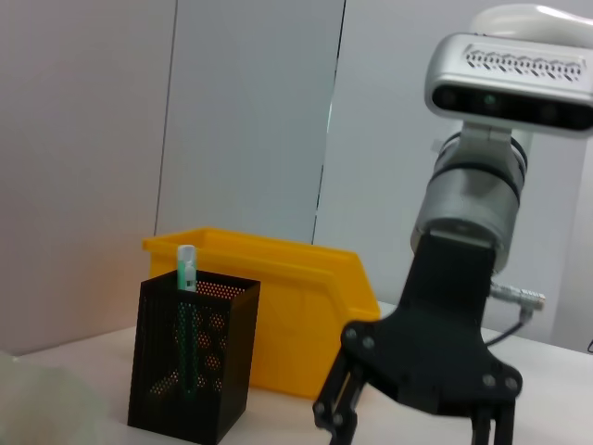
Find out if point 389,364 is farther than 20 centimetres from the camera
Yes.
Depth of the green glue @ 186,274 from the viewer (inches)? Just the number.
18.2
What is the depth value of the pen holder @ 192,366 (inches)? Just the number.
16.2
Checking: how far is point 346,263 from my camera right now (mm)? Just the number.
611
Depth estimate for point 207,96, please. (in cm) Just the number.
70.0
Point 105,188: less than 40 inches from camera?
Yes.
